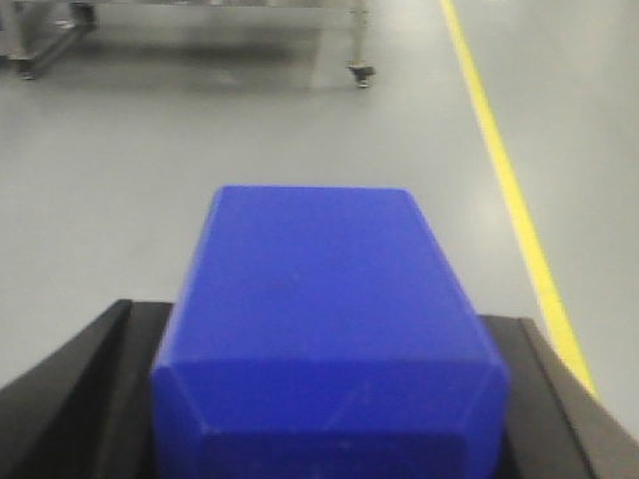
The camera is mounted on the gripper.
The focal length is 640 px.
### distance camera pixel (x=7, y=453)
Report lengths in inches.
It's about 2.7 in away.

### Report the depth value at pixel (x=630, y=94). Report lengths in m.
Close to 2.465 m.

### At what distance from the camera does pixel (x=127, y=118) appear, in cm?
236.8 cm from the camera.

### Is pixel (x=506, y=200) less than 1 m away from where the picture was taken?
no

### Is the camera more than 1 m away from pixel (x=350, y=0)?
yes

